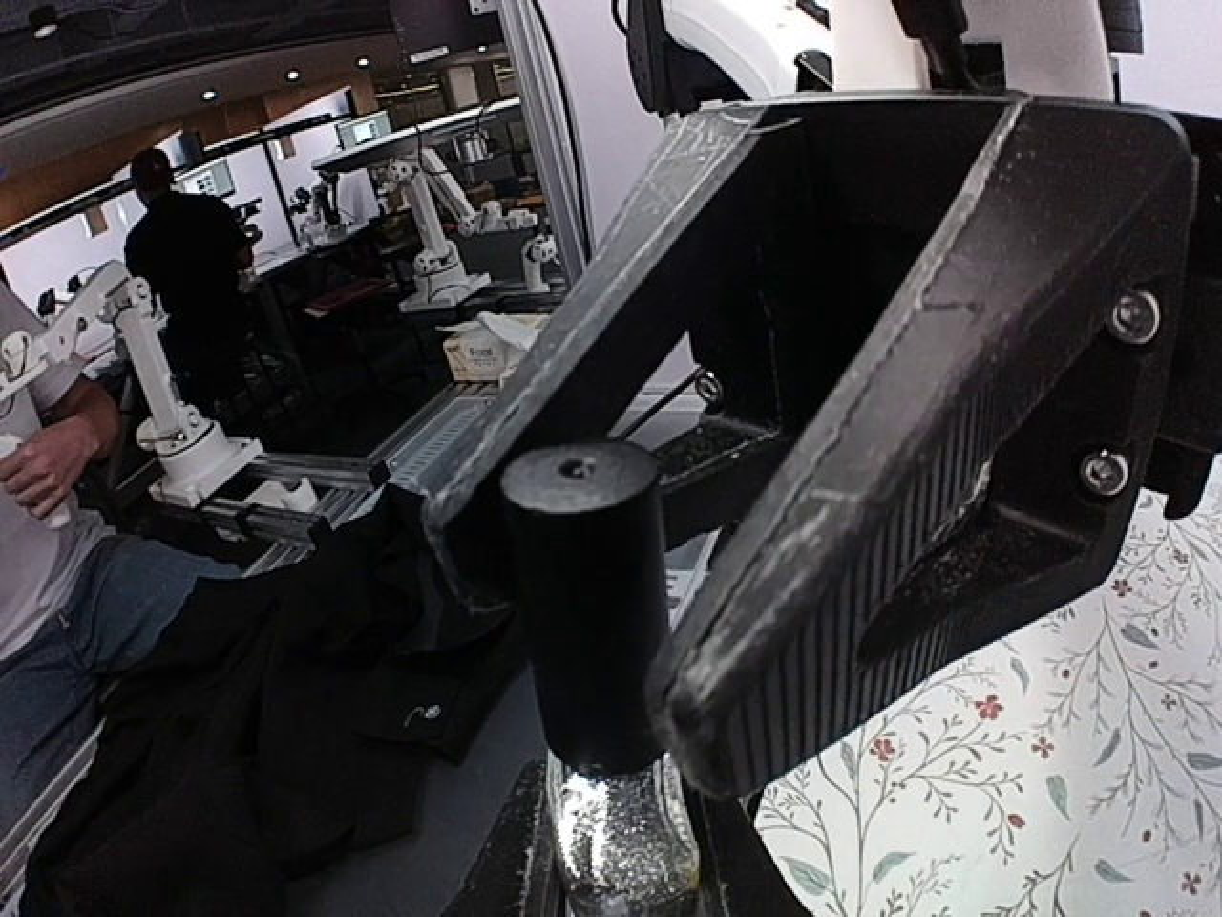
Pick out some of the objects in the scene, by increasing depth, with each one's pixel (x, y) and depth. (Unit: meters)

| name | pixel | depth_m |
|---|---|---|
| black cloth | [287, 723] | 0.403 |
| computer monitor | [212, 178] | 2.785 |
| computer monitor | [352, 134] | 3.732 |

